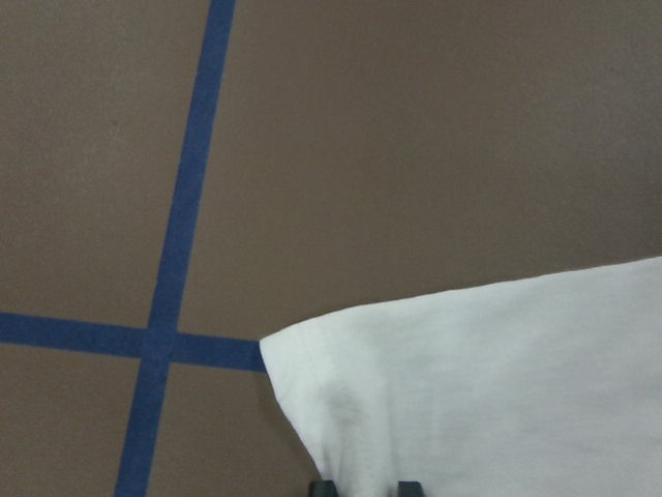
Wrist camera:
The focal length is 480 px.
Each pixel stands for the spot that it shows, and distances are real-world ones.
distance from the spot at column 535, row 117 to the spot at column 212, row 61 is roughly 5.0 inches
The estimated depth of the spot at column 23, row 342 from the camera is 6.3 inches.
Looking through the camera, the spot at column 535, row 117 is about 7.3 inches away.
